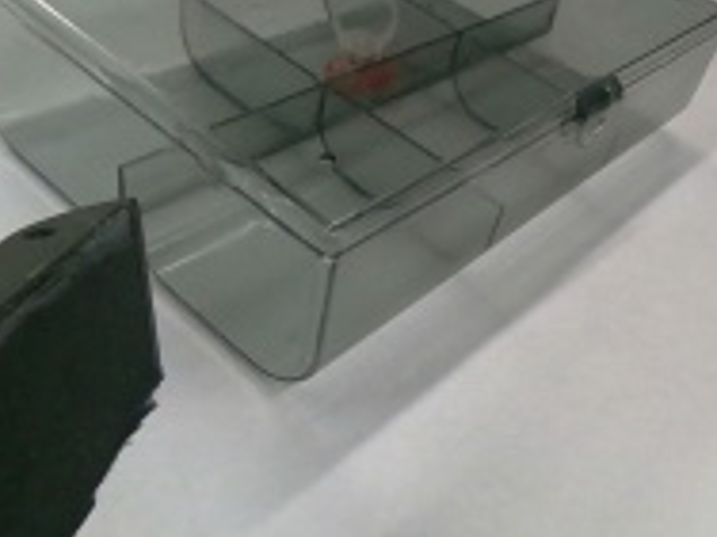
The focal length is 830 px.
(1) Could you check which is nearer to the camera, the surface at [108, 340] or the surface at [646, 405]?
1) the surface at [108, 340] 2) the surface at [646, 405]
Solution: 1) the surface at [108, 340]
(2) Check which of the surface at [635, 36] and the surface at [215, 272] is farther from the camera.
1) the surface at [635, 36] 2) the surface at [215, 272]
Solution: 1) the surface at [635, 36]
(3) Please estimate how far the surface at [490, 146] lies from the surface at [635, 36].
1) 0.275 meters 2) 0.064 meters 3) 0.133 meters
Solution: 3) 0.133 meters
